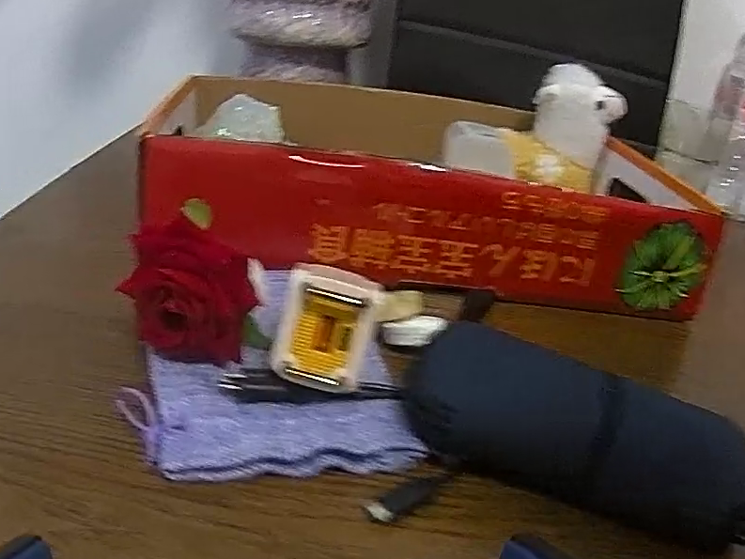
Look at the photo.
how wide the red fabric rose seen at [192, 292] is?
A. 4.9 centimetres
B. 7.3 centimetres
A
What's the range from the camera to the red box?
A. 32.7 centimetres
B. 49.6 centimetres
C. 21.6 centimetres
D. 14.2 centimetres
A
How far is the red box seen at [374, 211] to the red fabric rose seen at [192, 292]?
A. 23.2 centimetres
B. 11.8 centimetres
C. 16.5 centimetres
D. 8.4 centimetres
B
